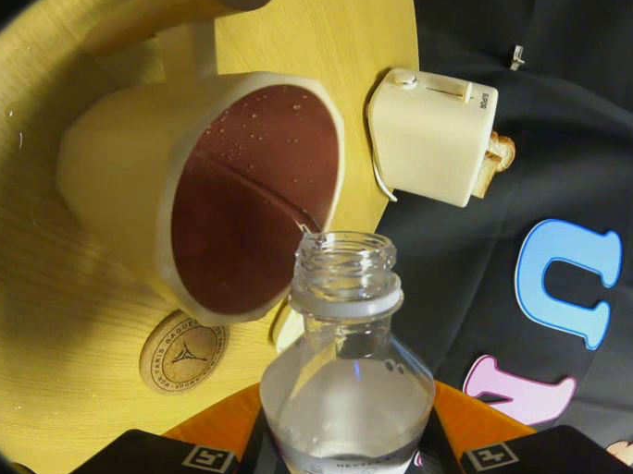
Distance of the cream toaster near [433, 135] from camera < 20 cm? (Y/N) N
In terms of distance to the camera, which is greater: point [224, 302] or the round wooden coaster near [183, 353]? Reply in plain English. Of the two, point [224, 302] and the round wooden coaster near [183, 353], the farther is the round wooden coaster near [183, 353].
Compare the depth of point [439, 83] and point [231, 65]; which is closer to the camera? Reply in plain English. Checking point [439, 83] against point [231, 65], the one with less depth is point [231, 65].
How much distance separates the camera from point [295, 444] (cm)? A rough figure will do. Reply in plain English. The camera is separated from point [295, 444] by 8 cm.
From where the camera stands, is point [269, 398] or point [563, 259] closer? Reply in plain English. Between point [269, 398] and point [563, 259], the lens is nearest to point [269, 398].
